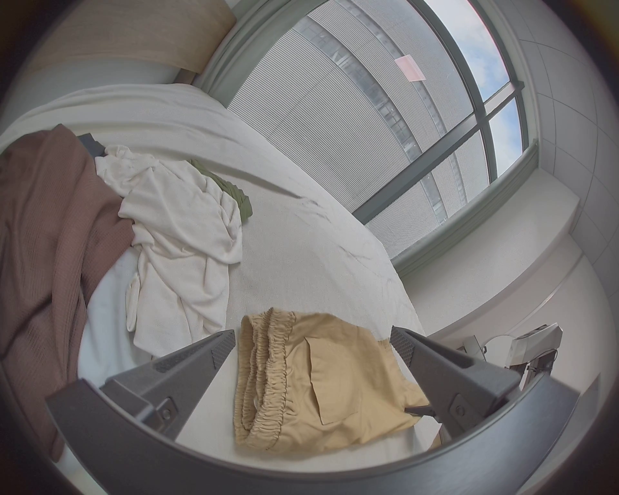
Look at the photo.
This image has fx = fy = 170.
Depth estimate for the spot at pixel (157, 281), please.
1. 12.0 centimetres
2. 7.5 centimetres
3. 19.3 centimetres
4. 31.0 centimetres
1
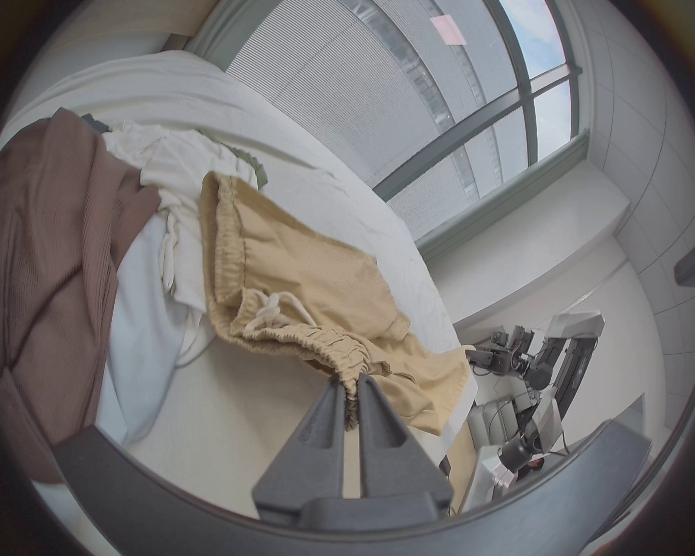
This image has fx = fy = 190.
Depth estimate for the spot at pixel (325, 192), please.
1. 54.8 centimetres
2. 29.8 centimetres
1
